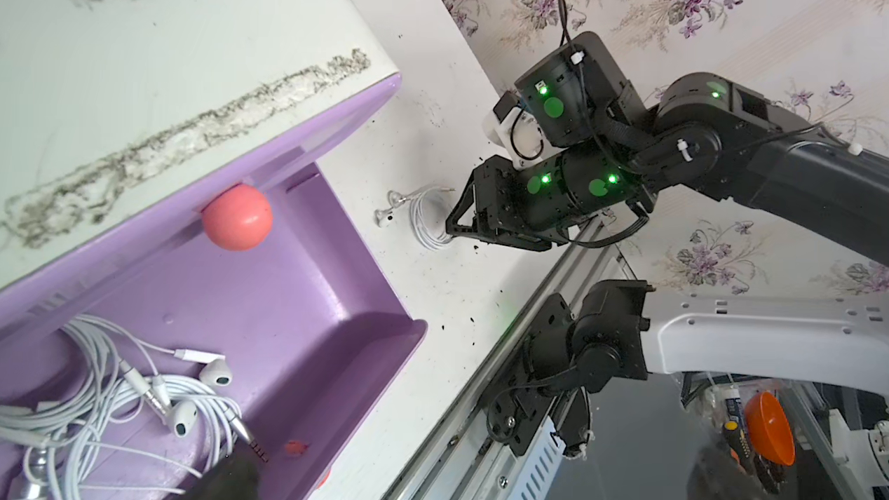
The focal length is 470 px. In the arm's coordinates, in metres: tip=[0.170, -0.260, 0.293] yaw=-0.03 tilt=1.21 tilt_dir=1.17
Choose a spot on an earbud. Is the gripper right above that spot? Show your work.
Earbud: pixel (186, 411)
Spot straight below the gripper: (325, 493)
Gap right in the image ≈ -0.009 m
Gap up in the image ≈ 0.041 m
Image right, in the arm's axes = (cos(yaw), sin(yaw)) = (cos(-0.03), sin(-0.03)) = (1.000, -0.030)
Image up, in the arm's axes = (-sin(yaw), cos(yaw)) = (0.030, 1.000)
Move = gap right · image right + gap up · image up = -0.009 · (1.000, -0.030) + 0.041 · (0.030, 1.000) = (-0.008, 0.041) m
Goal = tip + move = (0.170, -0.260) + (-0.008, 0.041) = (0.162, -0.219) m
Distance to move = √((-0.008)² + 0.041²) = 0.042 m
Lined up (within 0.02 m)? 0.042 ≥ 0.02, so no
